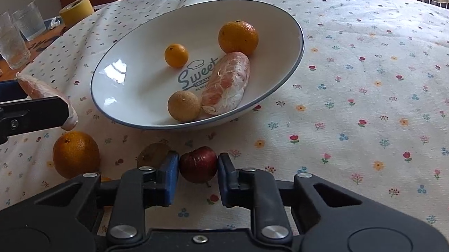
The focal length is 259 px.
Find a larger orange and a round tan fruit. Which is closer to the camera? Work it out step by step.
Larger orange: pixel (238, 37), depth: about 24.4 cm
Round tan fruit: pixel (183, 106), depth: about 19.8 cm
Depths: 19.8 < 24.4
Closer to the camera: round tan fruit
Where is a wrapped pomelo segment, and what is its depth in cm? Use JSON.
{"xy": [227, 84], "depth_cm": 20.1}
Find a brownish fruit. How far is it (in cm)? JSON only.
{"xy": [154, 152], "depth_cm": 16.3}
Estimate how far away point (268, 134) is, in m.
0.19
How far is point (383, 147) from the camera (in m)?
0.15
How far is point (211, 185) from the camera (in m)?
0.17
